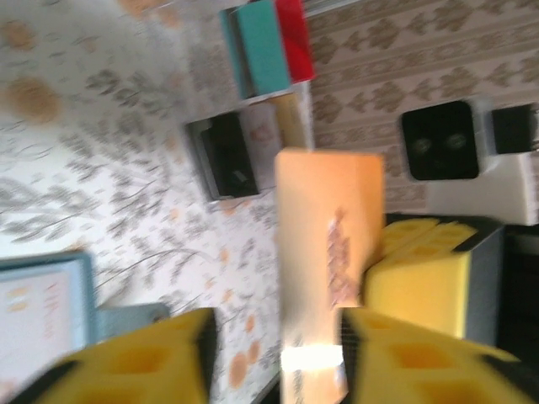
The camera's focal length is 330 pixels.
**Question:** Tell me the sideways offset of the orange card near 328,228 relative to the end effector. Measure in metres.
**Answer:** 0.016m to the right.

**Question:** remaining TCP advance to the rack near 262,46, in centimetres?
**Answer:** 29.1cm.

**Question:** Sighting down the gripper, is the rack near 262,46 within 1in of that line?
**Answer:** No.

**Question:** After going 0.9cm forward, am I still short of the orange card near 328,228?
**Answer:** Yes.

